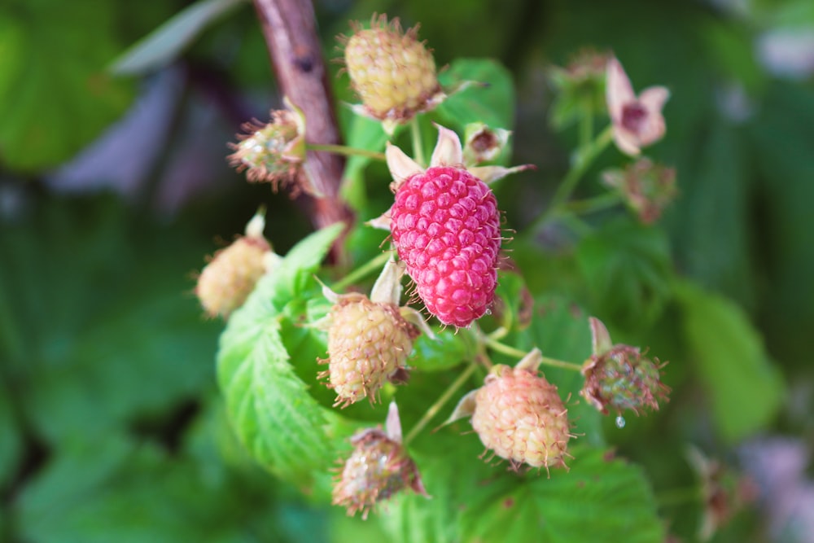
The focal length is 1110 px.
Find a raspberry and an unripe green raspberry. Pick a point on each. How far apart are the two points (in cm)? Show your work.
Raspberry: pixel (448, 241), depth ≈ 15.8 cm
Unripe green raspberry: pixel (376, 468), depth ≈ 17.4 cm
Offset in the image plane ≈ 3.7 cm
Depth offset = 17.4 − 15.8 = 1.6 cm
Distance = √(offset in the image plane² + depth offset²) = √(3.7² + 1.6²) = 4.0 cm
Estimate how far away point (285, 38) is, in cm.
20.3
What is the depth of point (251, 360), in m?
0.18
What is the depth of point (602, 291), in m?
0.24
